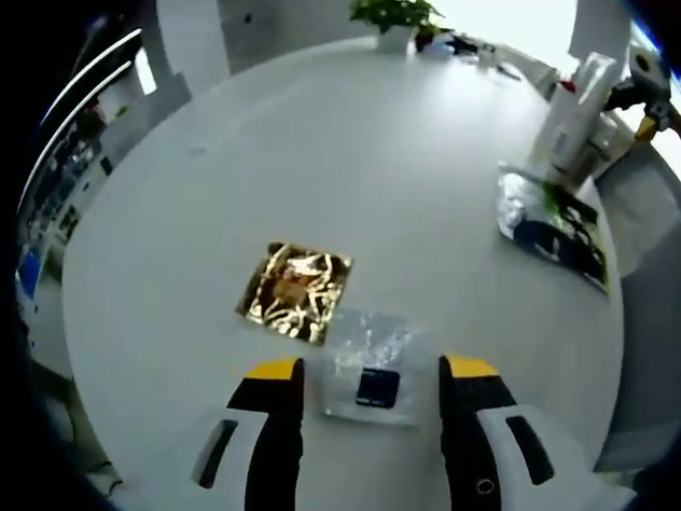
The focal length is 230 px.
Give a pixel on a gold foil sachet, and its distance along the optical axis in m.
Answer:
(295,292), 0.147 m

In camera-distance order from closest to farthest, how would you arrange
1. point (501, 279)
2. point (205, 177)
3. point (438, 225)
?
point (501, 279) < point (438, 225) < point (205, 177)

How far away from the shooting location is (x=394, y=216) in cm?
17.0

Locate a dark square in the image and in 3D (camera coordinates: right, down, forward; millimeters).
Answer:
(369,373), at (15, 66, 116)

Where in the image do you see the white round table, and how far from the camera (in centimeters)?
[352,168], 20.4 centimeters

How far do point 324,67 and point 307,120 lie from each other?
1.228 feet

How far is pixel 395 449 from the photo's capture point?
0.296 feet

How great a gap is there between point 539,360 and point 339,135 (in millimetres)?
287

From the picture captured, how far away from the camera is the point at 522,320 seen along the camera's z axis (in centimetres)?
11.5

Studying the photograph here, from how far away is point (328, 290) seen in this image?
14.5 centimetres

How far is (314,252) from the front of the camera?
16.1 centimetres

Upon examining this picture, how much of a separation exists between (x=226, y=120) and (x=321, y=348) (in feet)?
1.37

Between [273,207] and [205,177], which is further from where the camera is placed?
[205,177]

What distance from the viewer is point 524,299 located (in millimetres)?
122

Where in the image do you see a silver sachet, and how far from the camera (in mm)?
(517, 204), 161 mm

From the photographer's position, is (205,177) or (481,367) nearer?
(481,367)

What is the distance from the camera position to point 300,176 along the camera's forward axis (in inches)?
8.14

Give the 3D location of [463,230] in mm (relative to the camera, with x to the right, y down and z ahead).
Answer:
(94, -20, 157)

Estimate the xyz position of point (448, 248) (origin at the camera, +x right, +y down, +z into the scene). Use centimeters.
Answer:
(7.7, -0.5, 15.1)

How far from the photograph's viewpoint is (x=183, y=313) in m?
0.15

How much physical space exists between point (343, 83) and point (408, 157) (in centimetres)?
28.9
